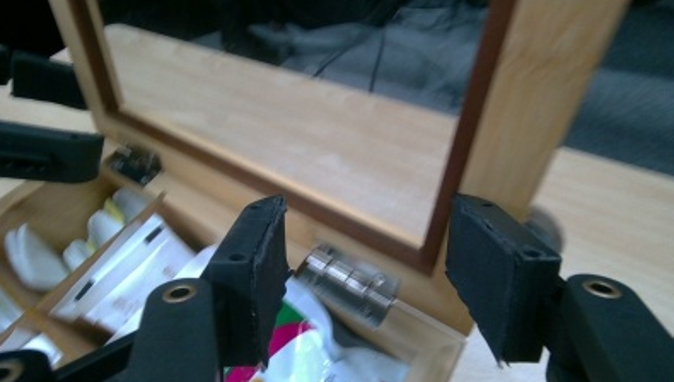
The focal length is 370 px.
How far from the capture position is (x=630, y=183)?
0.793ft

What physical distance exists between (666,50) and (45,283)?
73.51 inches

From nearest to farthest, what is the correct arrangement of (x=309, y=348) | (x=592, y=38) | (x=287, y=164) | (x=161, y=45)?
(x=592, y=38), (x=309, y=348), (x=287, y=164), (x=161, y=45)

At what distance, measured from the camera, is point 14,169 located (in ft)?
0.489

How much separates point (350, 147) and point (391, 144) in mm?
32

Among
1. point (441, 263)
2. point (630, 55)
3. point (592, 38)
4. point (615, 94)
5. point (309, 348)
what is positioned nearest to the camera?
point (592, 38)

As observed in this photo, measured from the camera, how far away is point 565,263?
21.2cm

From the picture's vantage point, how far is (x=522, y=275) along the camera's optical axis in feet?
0.213

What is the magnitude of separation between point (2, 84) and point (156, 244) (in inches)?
4.91

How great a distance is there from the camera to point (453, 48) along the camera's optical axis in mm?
1514

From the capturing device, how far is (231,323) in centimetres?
7.1

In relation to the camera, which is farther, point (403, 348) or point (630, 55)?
point (630, 55)

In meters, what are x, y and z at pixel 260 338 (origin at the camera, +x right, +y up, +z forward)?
(-0.015, -0.029, 0.073)

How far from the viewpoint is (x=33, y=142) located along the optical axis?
15.0 cm

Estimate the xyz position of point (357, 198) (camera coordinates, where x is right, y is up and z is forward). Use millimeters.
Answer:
(14, -5, 259)

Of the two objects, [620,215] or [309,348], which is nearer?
[309,348]

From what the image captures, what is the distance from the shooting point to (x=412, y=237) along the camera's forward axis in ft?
0.425

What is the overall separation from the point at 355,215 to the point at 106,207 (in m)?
0.163

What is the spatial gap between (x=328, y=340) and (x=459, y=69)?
4.830 ft

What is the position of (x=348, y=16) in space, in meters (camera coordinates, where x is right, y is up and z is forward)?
(0.048, 0.704, 1.499)

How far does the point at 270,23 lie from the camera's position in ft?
5.072

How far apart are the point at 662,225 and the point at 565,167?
2.49 inches

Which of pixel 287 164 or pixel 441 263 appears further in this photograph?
pixel 287 164
